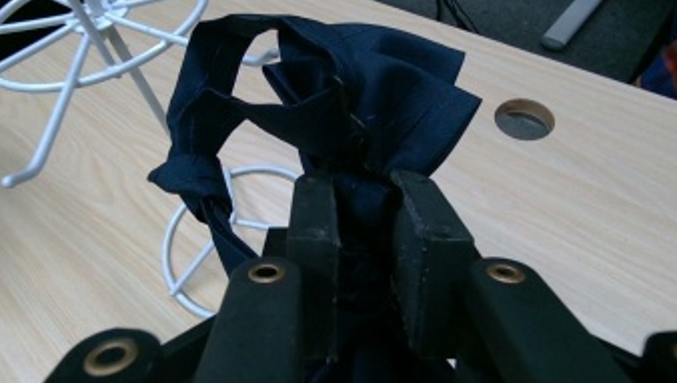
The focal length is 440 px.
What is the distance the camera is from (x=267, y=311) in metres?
0.062

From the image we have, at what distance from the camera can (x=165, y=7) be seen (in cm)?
55.4

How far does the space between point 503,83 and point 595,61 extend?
1.032 metres

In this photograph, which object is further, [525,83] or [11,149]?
[11,149]

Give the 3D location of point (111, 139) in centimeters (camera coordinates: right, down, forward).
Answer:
(-22.9, -5.2, 42.8)

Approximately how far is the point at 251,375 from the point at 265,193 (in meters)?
0.325

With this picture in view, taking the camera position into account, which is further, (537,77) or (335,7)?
(335,7)

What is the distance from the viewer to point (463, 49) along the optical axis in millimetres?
442

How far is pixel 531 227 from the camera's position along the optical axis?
329 millimetres

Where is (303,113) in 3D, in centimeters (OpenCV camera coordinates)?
(-0.8, -1.8, 9.9)

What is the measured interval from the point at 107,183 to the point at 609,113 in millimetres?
452

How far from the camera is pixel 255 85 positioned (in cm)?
45.2

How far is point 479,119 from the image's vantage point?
39.1cm

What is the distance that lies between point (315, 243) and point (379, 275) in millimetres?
30

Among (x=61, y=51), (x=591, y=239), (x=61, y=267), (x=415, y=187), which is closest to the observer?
(x=415, y=187)

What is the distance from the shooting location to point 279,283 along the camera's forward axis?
6.8 centimetres

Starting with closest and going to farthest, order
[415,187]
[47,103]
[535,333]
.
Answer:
[535,333]
[415,187]
[47,103]

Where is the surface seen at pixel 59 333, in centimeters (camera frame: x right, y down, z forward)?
(-21.0, 10.7, 32.1)

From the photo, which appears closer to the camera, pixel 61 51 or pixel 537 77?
pixel 537 77

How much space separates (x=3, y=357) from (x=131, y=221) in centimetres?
13.2

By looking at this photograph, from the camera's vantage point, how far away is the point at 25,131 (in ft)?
1.485

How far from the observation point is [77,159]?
16.50 inches

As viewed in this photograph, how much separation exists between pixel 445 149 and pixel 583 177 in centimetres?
28.1
